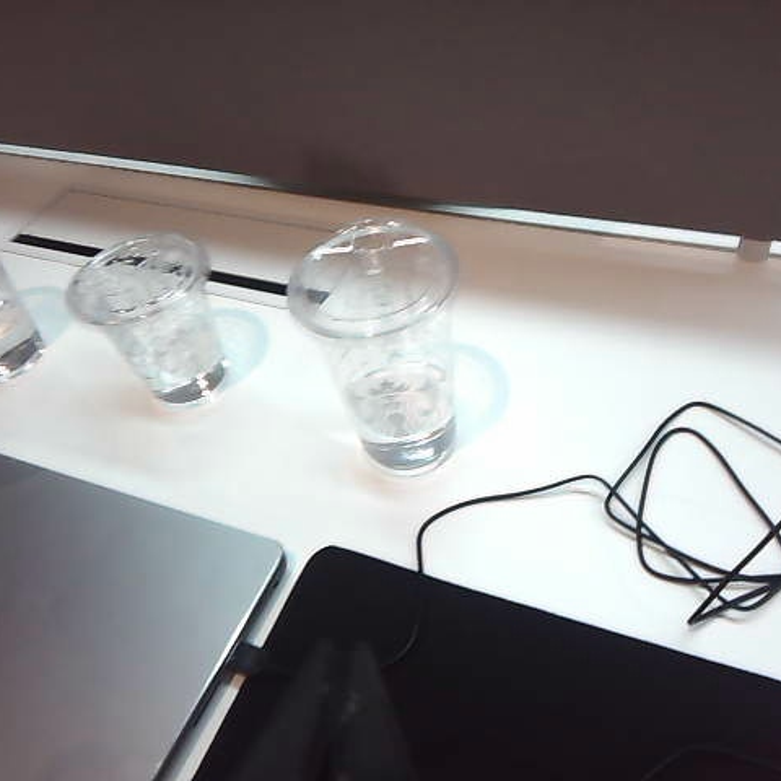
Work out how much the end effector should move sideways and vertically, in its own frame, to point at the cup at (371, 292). 2.2 cm left, then 8.4 cm down.
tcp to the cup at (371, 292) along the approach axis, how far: ~30.8 cm.
